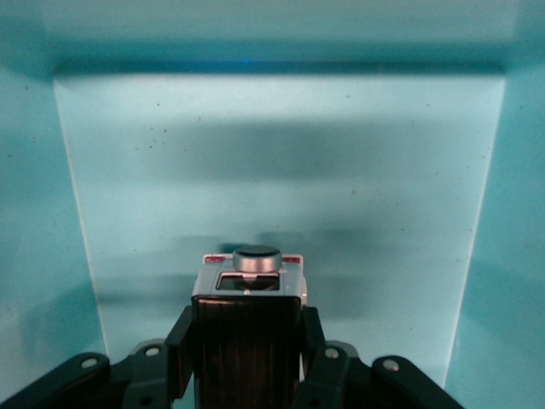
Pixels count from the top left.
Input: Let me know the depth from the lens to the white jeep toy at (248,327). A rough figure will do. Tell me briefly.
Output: Around 0.13 meters.
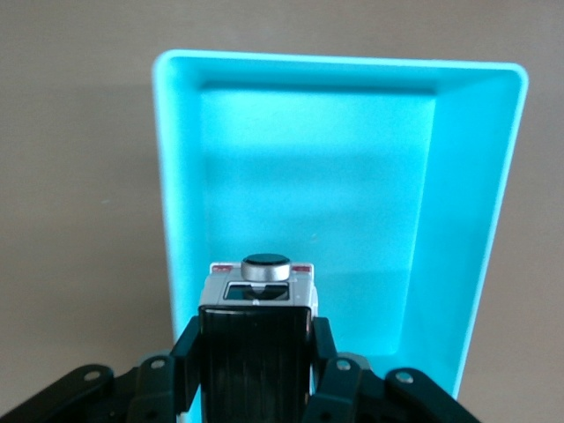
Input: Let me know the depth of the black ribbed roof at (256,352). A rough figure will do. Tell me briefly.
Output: Around 0.13 meters.
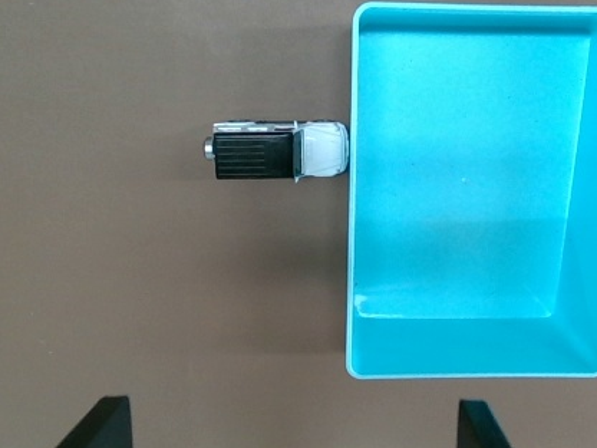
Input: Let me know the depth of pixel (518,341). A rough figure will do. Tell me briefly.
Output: Around 0.54 meters.
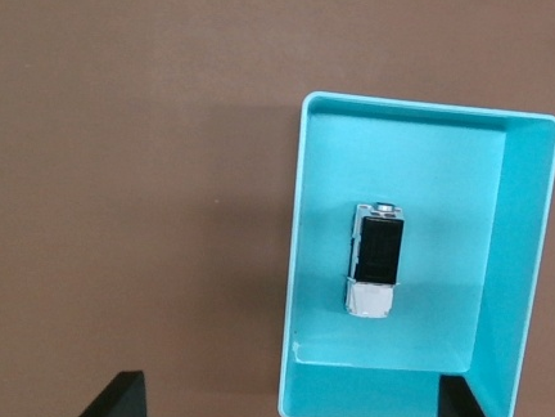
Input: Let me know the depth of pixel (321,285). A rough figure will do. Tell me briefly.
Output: Around 0.57 meters.
